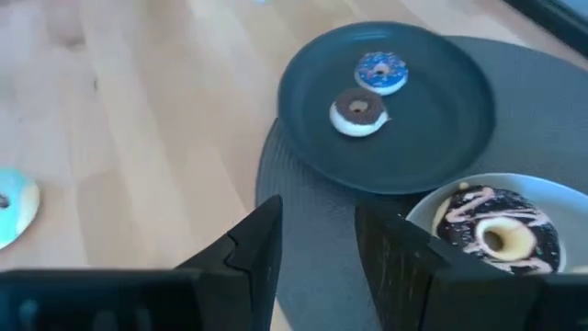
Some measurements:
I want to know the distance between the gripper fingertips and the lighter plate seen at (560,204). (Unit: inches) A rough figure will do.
9 in
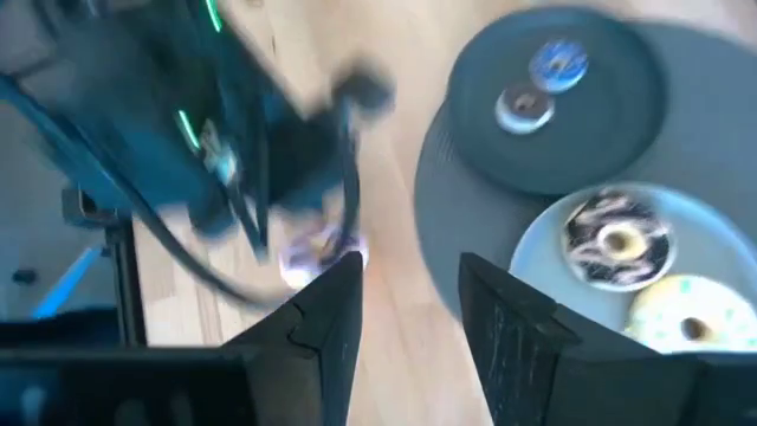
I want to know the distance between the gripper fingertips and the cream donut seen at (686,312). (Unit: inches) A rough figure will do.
12 in
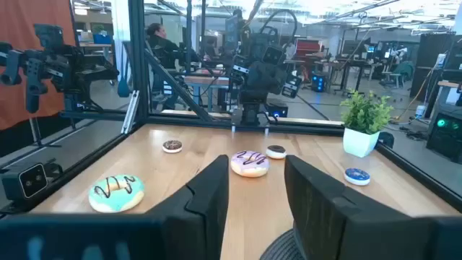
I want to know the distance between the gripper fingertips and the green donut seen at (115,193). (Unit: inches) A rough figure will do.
13 in
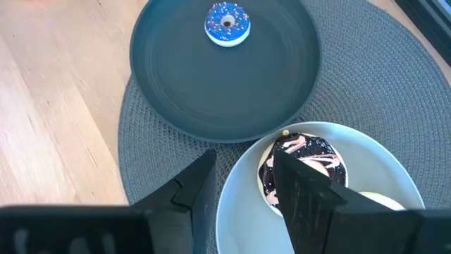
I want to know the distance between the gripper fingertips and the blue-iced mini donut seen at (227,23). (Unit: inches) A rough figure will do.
8 in
